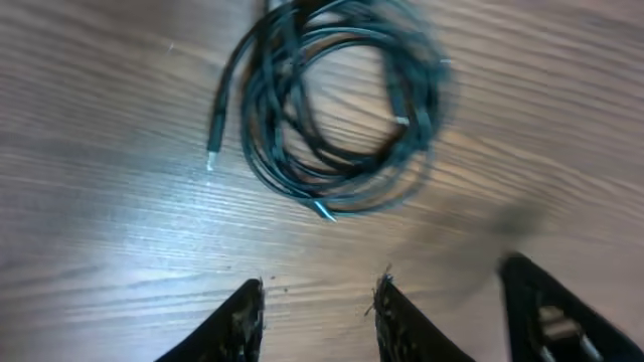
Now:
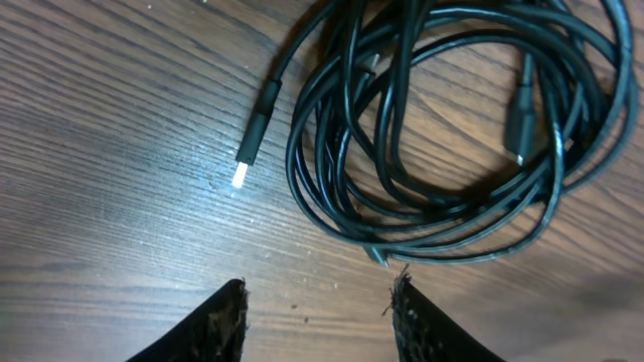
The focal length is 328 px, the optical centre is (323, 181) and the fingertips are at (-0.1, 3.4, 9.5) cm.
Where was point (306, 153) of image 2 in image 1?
[256, 141]
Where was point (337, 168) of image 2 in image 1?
[281, 150]
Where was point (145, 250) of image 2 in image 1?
[145, 245]
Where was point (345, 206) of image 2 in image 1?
[293, 176]
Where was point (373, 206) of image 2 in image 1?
[315, 174]
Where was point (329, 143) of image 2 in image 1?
[270, 131]
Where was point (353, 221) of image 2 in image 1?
[300, 184]
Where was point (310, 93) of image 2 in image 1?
[248, 97]
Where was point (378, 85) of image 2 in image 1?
[293, 84]
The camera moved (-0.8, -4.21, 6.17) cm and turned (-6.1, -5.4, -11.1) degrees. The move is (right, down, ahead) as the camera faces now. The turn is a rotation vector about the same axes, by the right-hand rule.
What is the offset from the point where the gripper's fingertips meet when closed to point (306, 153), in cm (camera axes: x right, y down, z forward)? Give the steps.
Match in image 1: (256, 141)
Lens distortion: small
Corrected for the turn = (256, 141) rotated by (6.1, 5.4, 11.1) degrees = (299, 97)
Parallax in y = 97 - 153 = -56 px
Pixels from centre = 97 - 181 = -84 px
Depth = (focal length * move down - pixels from centre * move ahead) / parallax = (328 * (-4.21) - (-84) * 6.17) / (-56) = (-1380.88 - (-518.28)) / (-56) = -862.6 / (-56) = 15.4 cm
Right of the camera = (x - centre x) * depth / focal length = (306 - 323) * 15.4 / 328 = -0.8 cm
Down from the camera = (y - centre y) * depth / focal length = (153 - 181) * 15.4 / 328 = -1.3 cm
From the fingertips = (right, down, depth) - fingertips = (-0.8, -1.3, 15.4) - (-0.1, 3.4, 9.5) = (-0.7, -4.7, 5.9) cm
Would the fingertips close on that exact spot? no
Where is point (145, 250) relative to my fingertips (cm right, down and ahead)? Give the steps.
Match in image 1: (145, 245)
Lens distortion: small
Corrected for the turn = (145, 245) rotated by (6.1, 5.4, 11.1) degrees = (179, 177)
Parallax in y = 177 - 250 = -73 px
Pixels from centre = 177 - 181 = -4 px
Depth = (focal length * move down - pixels from centre * move ahead) / parallax = (328 * (-4.21) - (-4) * 6.17) / (-73) = (-1380.88 - (-24.68)) / (-73) = -1356.2 / (-73) = 18.6 cm
Right of the camera = (x - centre x) * depth / focal length = (145 - 323) * 18.6 / 328 = -10.1 cm
Down from the camera = (y - centre y) * depth / focal length = (250 - 181) * 18.6 / 328 = 3.9 cm
From the fingertips = (right, down, depth) - fingertips = (-10.1, 3.9, 18.6) - (-0.1, 3.4, 9.5) = (-10.0, 0.5, 9.1) cm
Would the fingertips close on that exact spot? no
